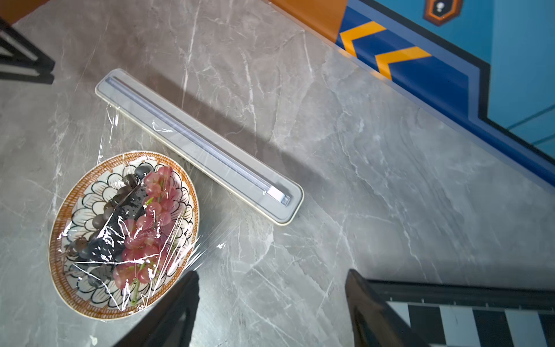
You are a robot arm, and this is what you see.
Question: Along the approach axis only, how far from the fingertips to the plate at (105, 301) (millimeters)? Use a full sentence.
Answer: Projected onto the approach axis, the distance from the fingertips to the plate at (105, 301) comes to 84 mm.

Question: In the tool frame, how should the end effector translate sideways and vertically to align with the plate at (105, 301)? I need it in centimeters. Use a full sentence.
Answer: In the gripper's own frame, pointing the fingers straight at the plate at (105, 301) calls for a shift of 20.9 cm left and 15.9 cm down.

